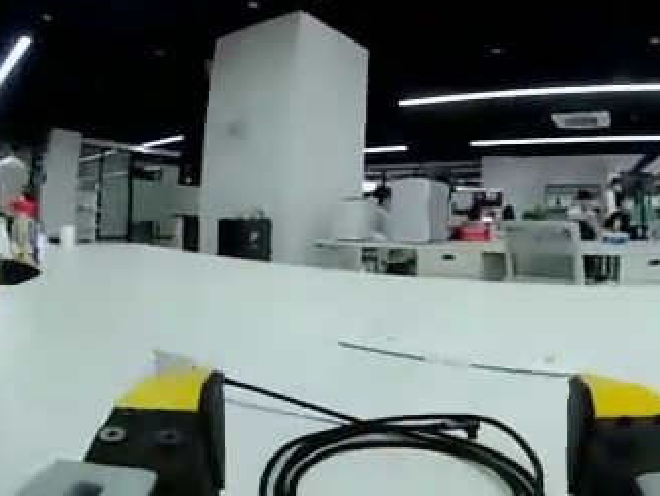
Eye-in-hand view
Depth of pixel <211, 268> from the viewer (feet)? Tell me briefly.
Pixel <211, 268> sits about 4.2ft away.

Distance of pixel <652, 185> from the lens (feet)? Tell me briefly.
Its depth is about 14.6ft.

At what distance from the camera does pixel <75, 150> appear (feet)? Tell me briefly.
Pixel <75, 150> sits about 18.8ft away.

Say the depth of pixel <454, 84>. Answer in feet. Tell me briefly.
That's 15.5ft.

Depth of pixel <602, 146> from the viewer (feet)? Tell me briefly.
It's roughly 14.6ft from the lens.

